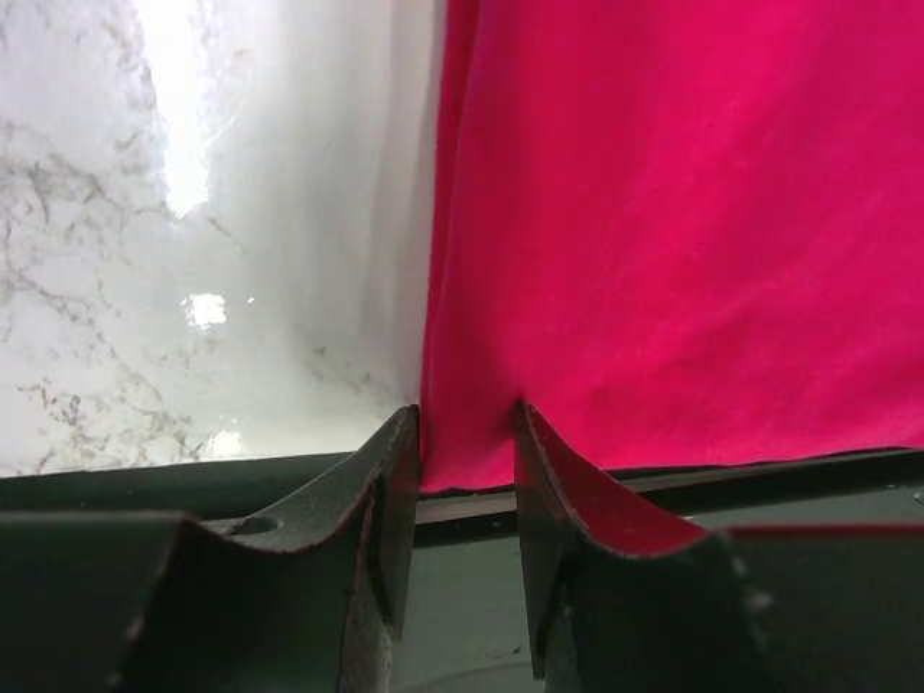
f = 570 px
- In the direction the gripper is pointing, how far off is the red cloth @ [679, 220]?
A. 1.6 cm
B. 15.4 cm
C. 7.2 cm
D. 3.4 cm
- D.
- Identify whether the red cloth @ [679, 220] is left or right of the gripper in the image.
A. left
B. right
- B.
